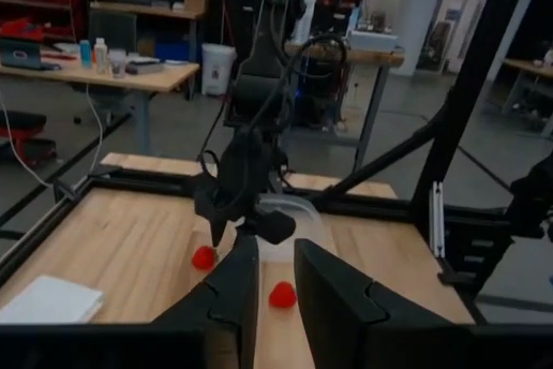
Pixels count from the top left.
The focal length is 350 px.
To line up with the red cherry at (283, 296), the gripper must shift right.
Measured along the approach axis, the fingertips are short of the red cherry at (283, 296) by 349 millimetres.
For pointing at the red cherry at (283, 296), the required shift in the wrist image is down.
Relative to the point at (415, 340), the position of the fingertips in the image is higher.
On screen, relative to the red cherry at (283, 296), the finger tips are higher.
